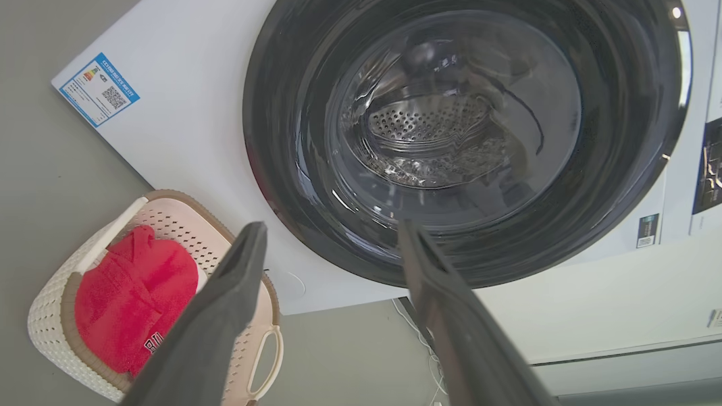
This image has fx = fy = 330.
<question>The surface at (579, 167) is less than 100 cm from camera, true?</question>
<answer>yes</answer>
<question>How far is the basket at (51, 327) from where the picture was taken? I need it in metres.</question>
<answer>0.286 m</answer>
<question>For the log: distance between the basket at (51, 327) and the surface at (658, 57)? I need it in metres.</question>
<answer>0.627 m</answer>
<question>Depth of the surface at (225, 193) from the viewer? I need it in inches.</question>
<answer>20.3 in</answer>
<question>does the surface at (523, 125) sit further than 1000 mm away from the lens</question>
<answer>no</answer>
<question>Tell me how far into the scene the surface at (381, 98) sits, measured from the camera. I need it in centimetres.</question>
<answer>42.0 cm</answer>
